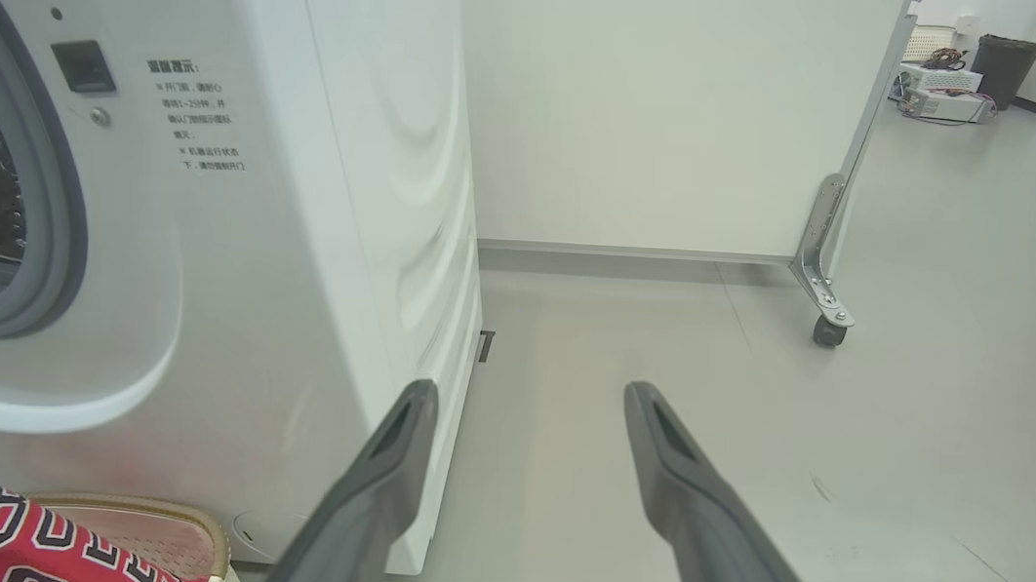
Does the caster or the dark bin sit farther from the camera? the dark bin
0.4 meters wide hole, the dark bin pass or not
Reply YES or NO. YES
